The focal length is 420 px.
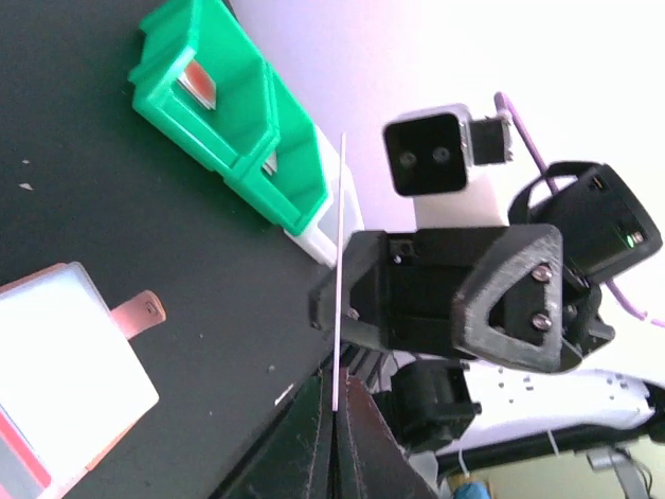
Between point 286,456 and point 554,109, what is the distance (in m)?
0.744

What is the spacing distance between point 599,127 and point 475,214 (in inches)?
22.74

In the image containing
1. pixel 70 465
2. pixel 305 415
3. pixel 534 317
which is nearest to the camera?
pixel 305 415

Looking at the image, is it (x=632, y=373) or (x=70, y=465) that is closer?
(x=70, y=465)

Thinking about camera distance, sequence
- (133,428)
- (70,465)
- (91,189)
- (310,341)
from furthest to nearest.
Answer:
(310,341) → (91,189) → (133,428) → (70,465)

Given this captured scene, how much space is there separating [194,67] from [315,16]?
1.199ft

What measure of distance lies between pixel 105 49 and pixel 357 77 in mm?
466

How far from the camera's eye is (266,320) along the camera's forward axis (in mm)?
434

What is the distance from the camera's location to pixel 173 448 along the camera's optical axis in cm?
27.0

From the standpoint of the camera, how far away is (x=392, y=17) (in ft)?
2.339

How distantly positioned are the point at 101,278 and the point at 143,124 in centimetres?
16.8

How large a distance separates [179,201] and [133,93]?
108 mm

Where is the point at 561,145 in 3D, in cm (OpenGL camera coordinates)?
(36.8, 16.7, -66.3)

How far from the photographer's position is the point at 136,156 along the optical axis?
0.348m

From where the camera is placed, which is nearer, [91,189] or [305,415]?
[305,415]

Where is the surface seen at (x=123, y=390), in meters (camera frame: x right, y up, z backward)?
(-0.117, -0.079, -0.230)

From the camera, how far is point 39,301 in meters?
0.207

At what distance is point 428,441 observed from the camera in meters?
0.412

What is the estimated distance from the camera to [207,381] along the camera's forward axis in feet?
1.056

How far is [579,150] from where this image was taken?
657mm

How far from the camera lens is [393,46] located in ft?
2.355

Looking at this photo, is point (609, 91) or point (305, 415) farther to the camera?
point (609, 91)

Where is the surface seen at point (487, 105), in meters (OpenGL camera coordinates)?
(0.256, 0.238, -0.685)
